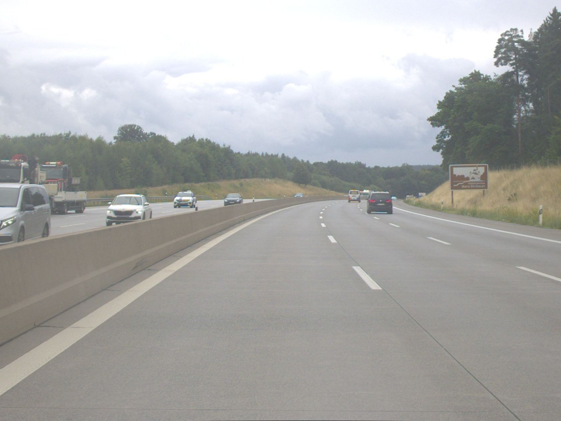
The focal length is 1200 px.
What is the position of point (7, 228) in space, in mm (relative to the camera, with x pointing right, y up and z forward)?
(-7661, -513, 33802)

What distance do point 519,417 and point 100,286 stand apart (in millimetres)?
9695

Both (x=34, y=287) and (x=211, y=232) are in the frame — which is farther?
(x=211, y=232)

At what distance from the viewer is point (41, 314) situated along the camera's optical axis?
13.2m

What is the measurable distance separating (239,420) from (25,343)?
4.63m

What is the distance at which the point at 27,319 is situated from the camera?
12435 millimetres

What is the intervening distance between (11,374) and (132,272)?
1048cm

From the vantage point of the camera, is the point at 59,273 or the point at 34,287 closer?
the point at 34,287

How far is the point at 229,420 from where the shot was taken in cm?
808

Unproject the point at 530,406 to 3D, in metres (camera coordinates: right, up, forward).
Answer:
(1.84, -1.43, 8.82)

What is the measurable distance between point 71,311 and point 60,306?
570mm

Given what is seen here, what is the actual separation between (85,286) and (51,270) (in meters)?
1.84

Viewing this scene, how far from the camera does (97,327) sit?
531 inches

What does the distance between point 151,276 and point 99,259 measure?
345 cm

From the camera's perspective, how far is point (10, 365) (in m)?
10.5

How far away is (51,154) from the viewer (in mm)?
73533

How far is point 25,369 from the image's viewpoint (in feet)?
33.8

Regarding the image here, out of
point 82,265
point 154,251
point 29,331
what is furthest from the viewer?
point 154,251

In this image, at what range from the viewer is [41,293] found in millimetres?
13458

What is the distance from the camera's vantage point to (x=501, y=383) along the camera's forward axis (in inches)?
384

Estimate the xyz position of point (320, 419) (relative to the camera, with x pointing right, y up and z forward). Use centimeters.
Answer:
(27, -143, 825)

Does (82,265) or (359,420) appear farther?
(82,265)

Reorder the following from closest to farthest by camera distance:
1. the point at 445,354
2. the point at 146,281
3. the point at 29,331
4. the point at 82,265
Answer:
1. the point at 445,354
2. the point at 29,331
3. the point at 82,265
4. the point at 146,281
